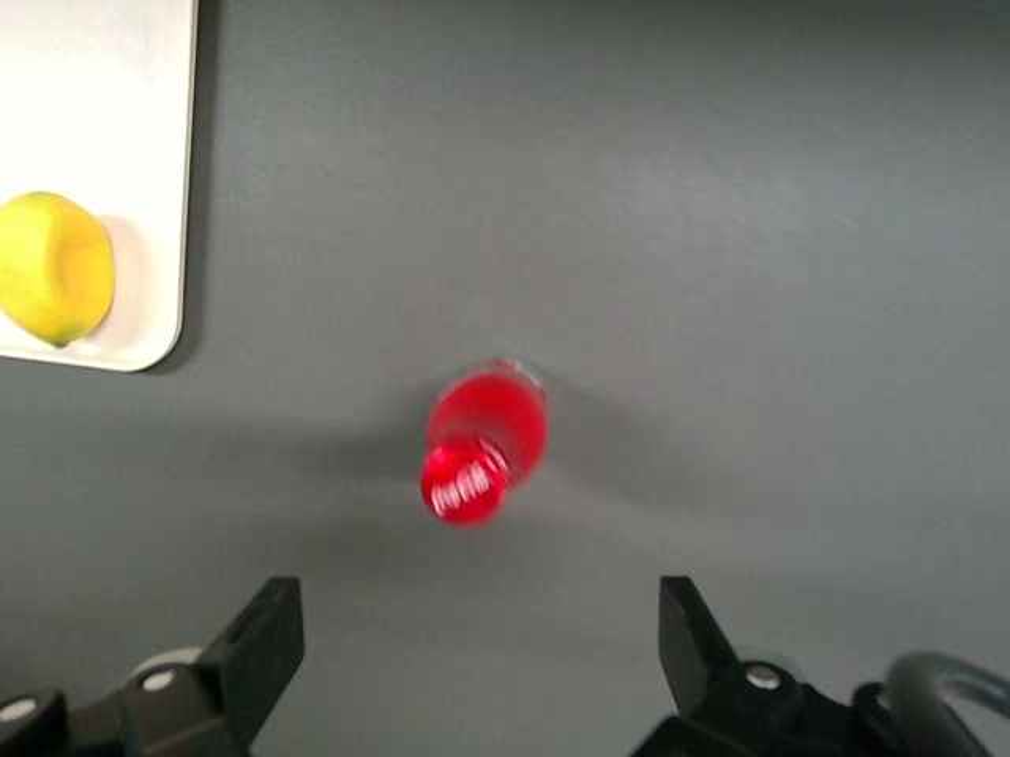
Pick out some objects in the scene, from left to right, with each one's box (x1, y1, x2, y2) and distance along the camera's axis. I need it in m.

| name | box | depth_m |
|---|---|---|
| yellow lemon | [0, 192, 114, 349] | 0.319 |
| white tray | [0, 0, 197, 371] | 0.347 |

